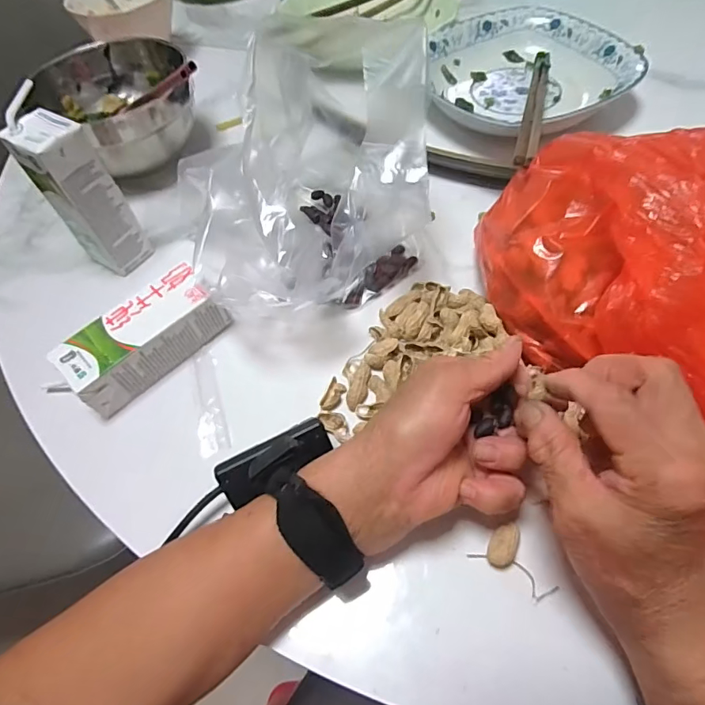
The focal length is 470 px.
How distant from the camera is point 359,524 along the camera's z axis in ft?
0.763

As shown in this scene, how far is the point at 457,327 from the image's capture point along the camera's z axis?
13.01 inches

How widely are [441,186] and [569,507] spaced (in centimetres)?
34.3

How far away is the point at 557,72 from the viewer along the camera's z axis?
46.3 centimetres

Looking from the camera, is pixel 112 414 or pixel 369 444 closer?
pixel 369 444

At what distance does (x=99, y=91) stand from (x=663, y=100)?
0.564 metres

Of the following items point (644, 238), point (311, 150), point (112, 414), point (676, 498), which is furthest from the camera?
point (311, 150)

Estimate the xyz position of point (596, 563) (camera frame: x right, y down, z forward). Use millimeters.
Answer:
(103, 90, 195)

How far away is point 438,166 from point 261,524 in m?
0.377

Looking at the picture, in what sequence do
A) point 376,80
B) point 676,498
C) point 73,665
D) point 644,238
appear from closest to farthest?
point 676,498
point 73,665
point 644,238
point 376,80

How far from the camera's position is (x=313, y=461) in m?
0.246

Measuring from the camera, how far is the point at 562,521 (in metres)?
0.201

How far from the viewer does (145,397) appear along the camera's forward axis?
1.118ft

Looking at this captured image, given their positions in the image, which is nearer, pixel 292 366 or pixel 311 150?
pixel 292 366

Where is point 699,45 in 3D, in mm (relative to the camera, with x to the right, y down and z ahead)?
(370, -327, 507)

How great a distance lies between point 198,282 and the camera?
347 millimetres

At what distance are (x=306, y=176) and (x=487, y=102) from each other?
0.184 meters

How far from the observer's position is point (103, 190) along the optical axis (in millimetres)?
368

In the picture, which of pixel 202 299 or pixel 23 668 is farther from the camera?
pixel 202 299

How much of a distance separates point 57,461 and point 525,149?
0.392 meters

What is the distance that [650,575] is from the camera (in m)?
0.185

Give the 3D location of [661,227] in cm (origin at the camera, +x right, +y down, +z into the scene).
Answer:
(14.8, -5.9, 22.5)

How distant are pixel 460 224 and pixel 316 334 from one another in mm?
169
